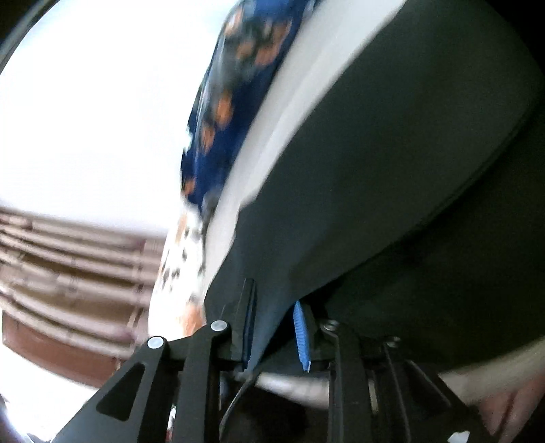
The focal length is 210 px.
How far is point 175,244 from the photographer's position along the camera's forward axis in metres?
0.884

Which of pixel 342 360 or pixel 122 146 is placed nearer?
pixel 342 360

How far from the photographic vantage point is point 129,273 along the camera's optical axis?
1001 millimetres

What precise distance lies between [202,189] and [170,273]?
426mm

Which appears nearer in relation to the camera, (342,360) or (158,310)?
(342,360)

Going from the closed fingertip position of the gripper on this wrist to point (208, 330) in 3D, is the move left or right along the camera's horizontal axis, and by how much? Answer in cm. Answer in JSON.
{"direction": "left", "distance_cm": 2.7}

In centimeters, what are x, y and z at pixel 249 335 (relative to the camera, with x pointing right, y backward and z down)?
(-0.9, -8.2, 4.5)

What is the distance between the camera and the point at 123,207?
92.1 cm

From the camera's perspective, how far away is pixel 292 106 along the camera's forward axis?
26.4cm

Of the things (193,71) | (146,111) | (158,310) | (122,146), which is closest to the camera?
(193,71)

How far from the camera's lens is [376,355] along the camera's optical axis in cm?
6.2

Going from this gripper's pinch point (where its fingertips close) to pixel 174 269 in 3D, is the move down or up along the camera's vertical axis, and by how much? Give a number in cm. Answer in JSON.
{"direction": "down", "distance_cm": 12.5}

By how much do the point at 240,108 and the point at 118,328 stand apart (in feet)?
3.951

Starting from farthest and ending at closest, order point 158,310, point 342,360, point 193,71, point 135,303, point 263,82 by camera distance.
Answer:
point 135,303, point 158,310, point 193,71, point 263,82, point 342,360

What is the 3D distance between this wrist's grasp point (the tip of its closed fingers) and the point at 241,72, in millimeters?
439

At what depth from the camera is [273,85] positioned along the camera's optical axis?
368 millimetres

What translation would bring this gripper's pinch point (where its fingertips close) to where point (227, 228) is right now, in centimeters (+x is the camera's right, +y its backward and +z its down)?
(-10.2, -35.6, -4.3)

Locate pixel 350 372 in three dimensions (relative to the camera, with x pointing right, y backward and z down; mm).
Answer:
(26, -53, 45)

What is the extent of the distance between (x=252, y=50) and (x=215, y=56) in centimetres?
10.5

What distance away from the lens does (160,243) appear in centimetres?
118.6

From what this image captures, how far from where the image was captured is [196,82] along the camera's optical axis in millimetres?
492

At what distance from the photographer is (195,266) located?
75.3 cm

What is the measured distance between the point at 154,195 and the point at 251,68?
76.9 cm

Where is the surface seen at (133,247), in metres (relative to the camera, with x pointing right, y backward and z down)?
(-0.838, -1.081, 0.098)

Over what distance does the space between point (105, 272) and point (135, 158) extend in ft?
2.347

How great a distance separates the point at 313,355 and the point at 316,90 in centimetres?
25.9

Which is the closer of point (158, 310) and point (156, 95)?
point (156, 95)
